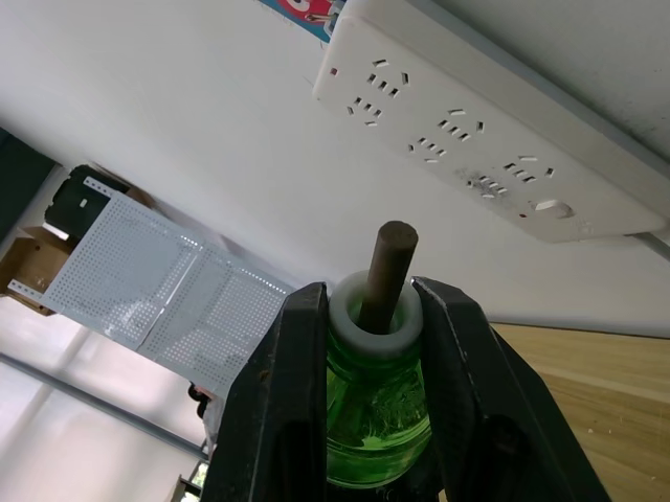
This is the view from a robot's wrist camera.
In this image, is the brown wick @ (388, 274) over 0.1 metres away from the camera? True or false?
False

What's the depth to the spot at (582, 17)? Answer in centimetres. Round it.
Roughly 13 centimetres

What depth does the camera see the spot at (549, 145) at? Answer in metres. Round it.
Roughly 0.16 metres

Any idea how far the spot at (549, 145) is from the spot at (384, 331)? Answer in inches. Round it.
Roughly 5 inches

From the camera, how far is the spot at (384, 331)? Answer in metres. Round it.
Roughly 0.09 metres

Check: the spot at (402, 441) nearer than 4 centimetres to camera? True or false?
False

